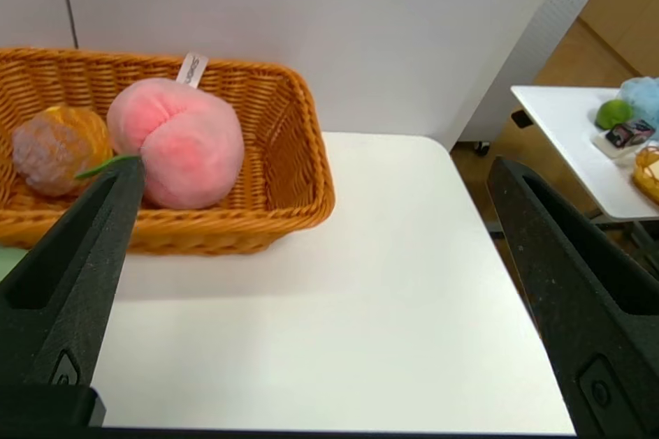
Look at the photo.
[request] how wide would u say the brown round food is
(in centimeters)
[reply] 7.6 centimeters
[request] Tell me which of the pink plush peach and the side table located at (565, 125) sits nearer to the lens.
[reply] the pink plush peach
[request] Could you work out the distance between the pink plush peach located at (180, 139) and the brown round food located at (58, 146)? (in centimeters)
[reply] 9.2 centimeters
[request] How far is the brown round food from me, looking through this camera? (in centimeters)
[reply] 34.2 centimeters
